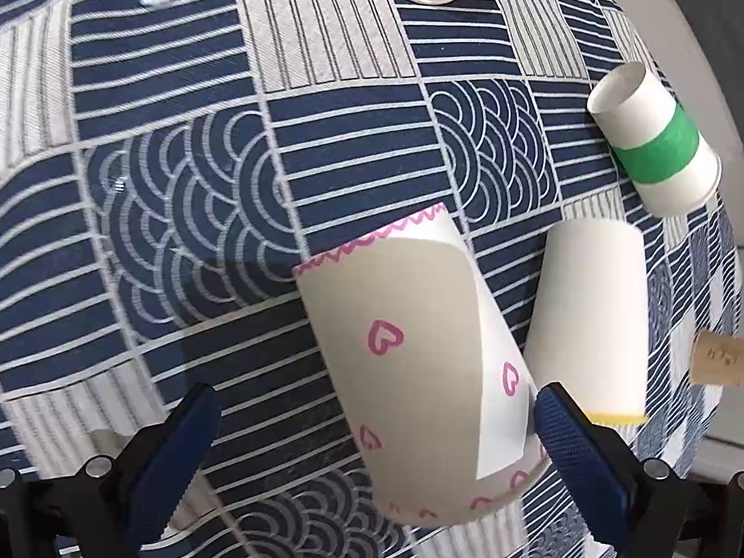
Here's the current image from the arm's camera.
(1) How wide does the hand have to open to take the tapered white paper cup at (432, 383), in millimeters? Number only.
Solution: 56
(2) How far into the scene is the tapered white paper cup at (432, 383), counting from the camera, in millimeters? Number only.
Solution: 100
